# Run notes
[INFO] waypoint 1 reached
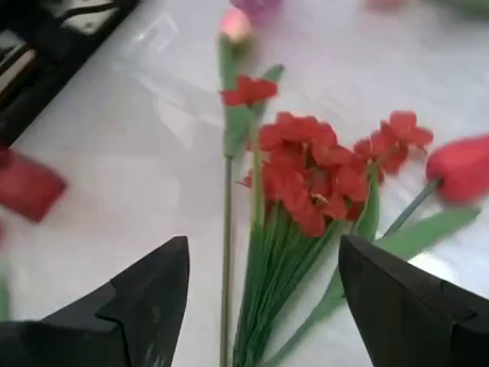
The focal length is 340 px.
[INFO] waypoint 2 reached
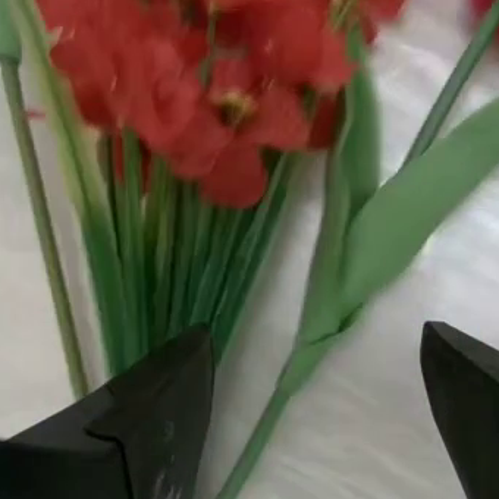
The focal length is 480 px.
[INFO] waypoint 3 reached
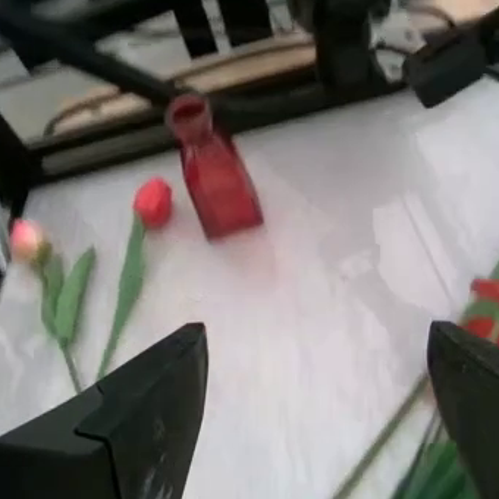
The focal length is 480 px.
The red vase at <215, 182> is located 28.4 centimetres from the end effector's fingertips.
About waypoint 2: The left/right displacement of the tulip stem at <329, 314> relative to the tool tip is 0.4 centimetres to the right.
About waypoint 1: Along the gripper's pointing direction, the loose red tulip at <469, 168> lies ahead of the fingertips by 9.8 centimetres.
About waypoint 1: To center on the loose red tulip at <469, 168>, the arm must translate right.
